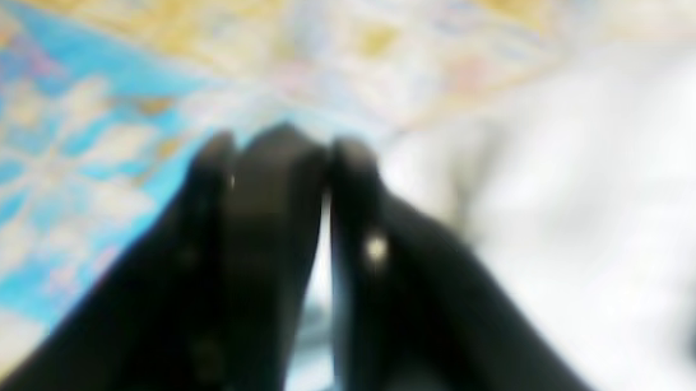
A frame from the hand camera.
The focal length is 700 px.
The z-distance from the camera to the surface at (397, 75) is two hundred twenty-one millimetres.
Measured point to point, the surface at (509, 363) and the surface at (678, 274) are one hundred seventy-five millimetres apart.
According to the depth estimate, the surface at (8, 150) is two hundred eight millimetres from the camera.
